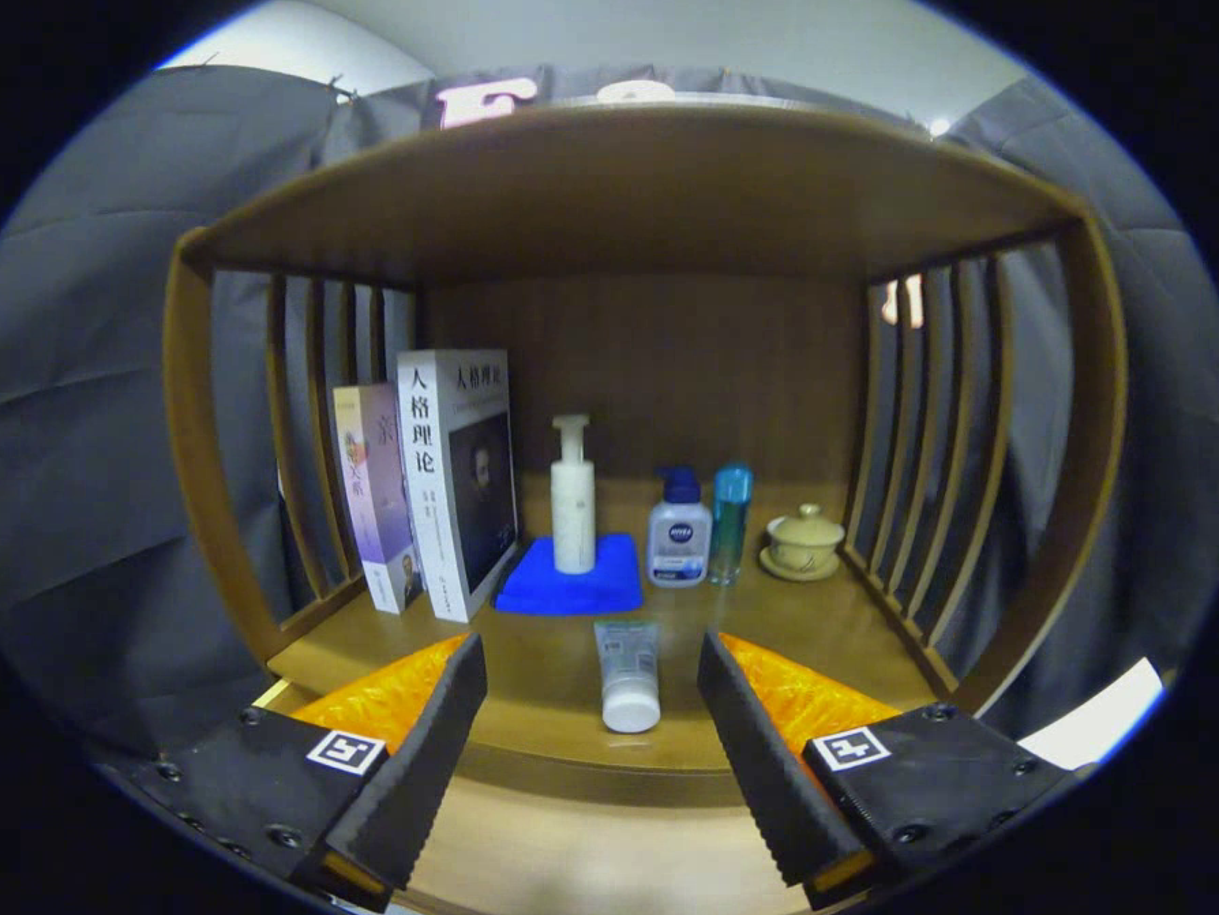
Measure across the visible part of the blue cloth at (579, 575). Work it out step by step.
Real span ≈ 12.6 cm
Edges: (509, 579), (638, 572)
Span in the image = sqrt((638 - 509)^2 + (579 - 572)^2) = 129 px
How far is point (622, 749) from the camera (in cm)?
22.4
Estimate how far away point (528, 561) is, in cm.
45.1
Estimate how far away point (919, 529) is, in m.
0.32
